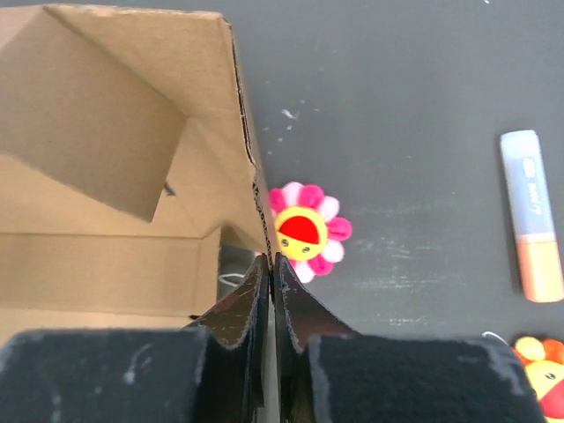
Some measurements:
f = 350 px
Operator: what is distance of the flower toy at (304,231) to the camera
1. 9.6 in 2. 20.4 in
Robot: 1.
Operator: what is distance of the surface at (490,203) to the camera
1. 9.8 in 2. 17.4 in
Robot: 1.
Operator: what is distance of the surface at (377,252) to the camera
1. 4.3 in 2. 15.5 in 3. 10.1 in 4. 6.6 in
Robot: 3.
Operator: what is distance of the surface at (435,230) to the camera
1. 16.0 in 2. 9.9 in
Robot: 2.
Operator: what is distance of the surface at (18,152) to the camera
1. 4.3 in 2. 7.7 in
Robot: 1.
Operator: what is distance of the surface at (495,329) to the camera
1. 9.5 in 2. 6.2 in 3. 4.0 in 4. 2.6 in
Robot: 1.
